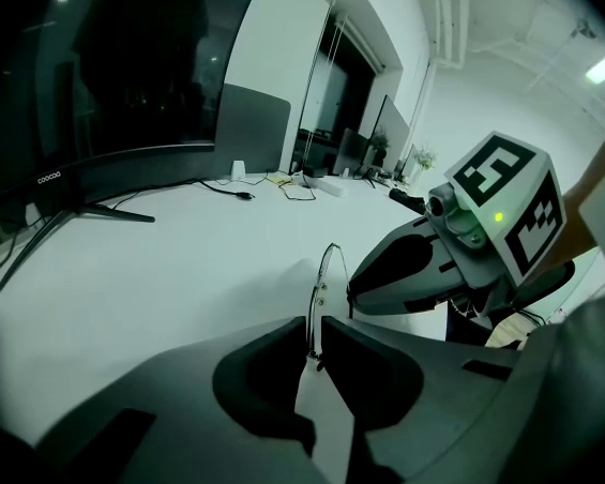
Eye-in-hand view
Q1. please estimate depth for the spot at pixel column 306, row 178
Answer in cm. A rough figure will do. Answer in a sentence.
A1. Measured from the camera, the spot at pixel column 306, row 178 is 56 centimetres away.

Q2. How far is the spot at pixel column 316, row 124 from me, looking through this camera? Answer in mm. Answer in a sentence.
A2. The camera is separated from the spot at pixel column 316, row 124 by 1172 millimetres.

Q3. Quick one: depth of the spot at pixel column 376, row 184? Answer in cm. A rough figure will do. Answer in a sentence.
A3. Relative to the camera, the spot at pixel column 376, row 184 sits at a depth of 102 centimetres.

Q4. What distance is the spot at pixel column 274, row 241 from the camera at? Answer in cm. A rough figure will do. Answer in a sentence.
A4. The estimated depth of the spot at pixel column 274, row 241 from the camera is 27 centimetres.

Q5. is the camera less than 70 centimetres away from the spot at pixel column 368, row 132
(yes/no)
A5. No.

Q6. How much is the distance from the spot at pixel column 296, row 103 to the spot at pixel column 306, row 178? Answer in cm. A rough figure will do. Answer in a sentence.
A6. Between the spot at pixel column 296, row 103 and the spot at pixel column 306, row 178, the distance is 48 centimetres.

